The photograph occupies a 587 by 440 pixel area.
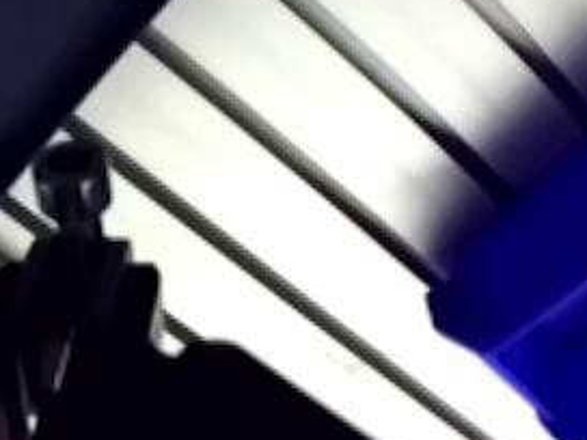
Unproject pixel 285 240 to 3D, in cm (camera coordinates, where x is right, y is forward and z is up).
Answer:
(-0.3, 36.1, -0.9)

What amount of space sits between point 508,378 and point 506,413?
2.59 inches

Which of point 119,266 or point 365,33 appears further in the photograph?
point 365,33

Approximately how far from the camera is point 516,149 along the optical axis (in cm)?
34.4

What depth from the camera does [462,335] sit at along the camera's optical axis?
32.0 centimetres

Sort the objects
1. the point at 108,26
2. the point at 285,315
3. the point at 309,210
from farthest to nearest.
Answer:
the point at 285,315 → the point at 309,210 → the point at 108,26

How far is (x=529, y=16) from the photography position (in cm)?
31.6

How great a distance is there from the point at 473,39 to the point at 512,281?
9.7 cm

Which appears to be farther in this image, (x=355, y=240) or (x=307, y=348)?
(x=307, y=348)

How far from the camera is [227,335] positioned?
0.383 m

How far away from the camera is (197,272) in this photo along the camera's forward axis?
36.7cm

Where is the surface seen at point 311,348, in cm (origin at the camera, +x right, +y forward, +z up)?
(0.9, 39.0, -6.1)

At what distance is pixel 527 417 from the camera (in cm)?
41.8

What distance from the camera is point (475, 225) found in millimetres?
362

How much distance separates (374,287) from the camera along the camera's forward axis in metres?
0.374

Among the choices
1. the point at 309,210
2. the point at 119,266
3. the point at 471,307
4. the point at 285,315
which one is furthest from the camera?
the point at 285,315

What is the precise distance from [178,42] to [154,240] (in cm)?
9.0

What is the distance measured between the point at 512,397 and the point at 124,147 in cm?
23.2

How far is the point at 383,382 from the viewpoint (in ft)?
1.318

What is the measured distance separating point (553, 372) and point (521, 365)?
2.6 centimetres

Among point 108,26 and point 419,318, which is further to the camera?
point 419,318

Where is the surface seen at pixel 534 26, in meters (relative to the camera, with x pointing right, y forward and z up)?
(0.098, 0.318, 0.077)

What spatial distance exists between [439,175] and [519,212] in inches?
1.53
